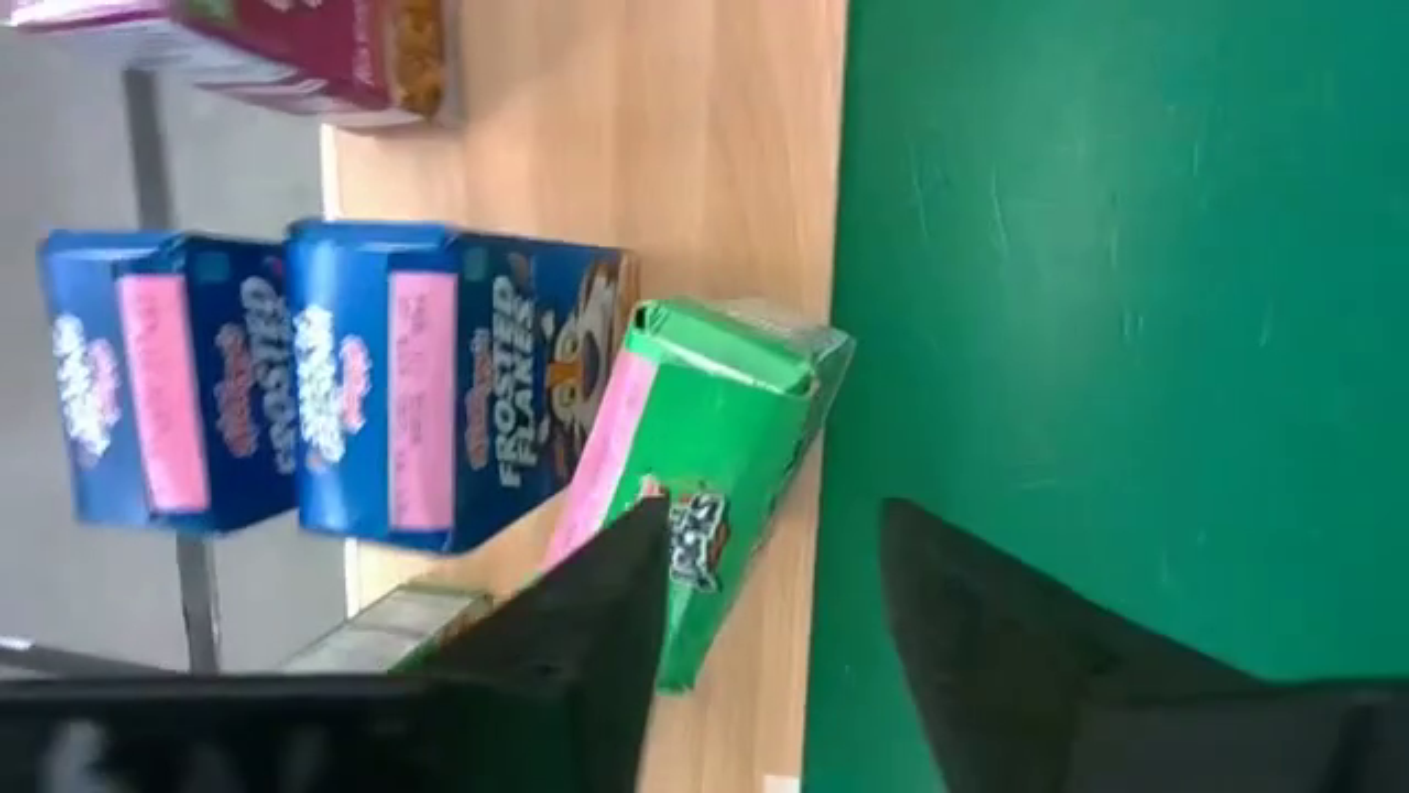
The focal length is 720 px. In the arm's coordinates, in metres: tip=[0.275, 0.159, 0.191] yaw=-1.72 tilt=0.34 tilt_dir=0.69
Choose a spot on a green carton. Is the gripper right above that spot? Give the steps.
Green carton: at (727, 373)
Where the gripper would land: (805, 480)
Error right in the picture ≈ -0.013 m
Error up in the picture ≈ 0.022 m
Picture right, in the arm's axes = (cos(yaw), sin(yaw)) = (cos(-1.72), sin(-1.72)) = (-0.149, -0.989)
Picture up, in the arm's axes = (-sin(yaw), cos(yaw)) = (0.989, -0.149)
Move = error right · picture right + error up · picture up = -0.013 · (-0.149, -0.989) + 0.022 · (0.989, -0.149) = (0.024, 0.010) m
Target = tip + move = (0.275, 0.159) + (0.024, 0.010) = (0.299, 0.169) m
Length of the move = √(0.024² + 0.010²) = 0.026 m
Lined up (within 0.02 m)? 0.026 ≥ 0.02, so no
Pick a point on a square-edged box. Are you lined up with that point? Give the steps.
Square-edged box: at (168, 316)
Where the gripper would land: (805, 480)
Error right in the picture ≈ -0.142 m
Error up in the picture ≈ 0.033 m
Picture right, in the arm's axes = (cos(yaw), sin(yaw)) = (cos(-1.72), sin(-1.72)) = (-0.149, -0.989)
Picture up, in the arm's axes = (-sin(yaw), cos(yaw)) = (0.989, -0.149)
Move = error right · picture right + error up · picture up = -0.142 · (-0.149, -0.989) + 0.033 · (0.989, -0.149) = (0.054, 0.136) m
Target = tip + move = (0.275, 0.159) + (0.054, 0.136) = (0.329, 0.295) m
Length of the move = √(0.054² + 0.136²) = 0.146 m
Lined up (within 0.02 m)? 0.146 ≥ 0.02, so no
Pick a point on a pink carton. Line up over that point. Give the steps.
Pink carton: at (331, 58)
Where the gripper would land: (805, 480)
Error right in the picture ≈ -0.139 m
Error up in the picture ≈ 0.104 m
Picture right, in the arm's axes = (cos(yaw), sin(yaw)) = (cos(-1.72), sin(-1.72)) = (-0.149, -0.989)
Picture up, in the arm's axes = (-sin(yaw), cos(yaw)) = (0.989, -0.149)
Move = error right · picture right + error up · picture up = -0.139 · (-0.149, -0.989) + 0.104 · (0.989, -0.149) = (0.124, 0.122) m
Target = tip + move = (0.275, 0.159) + (0.124, 0.122) = (0.399, 0.281) m
Length of the move = √(0.124² + 0.122²) = 0.174 m
Lined up before the move (within 0.02 m)? 0.174 ≥ 0.02, so no
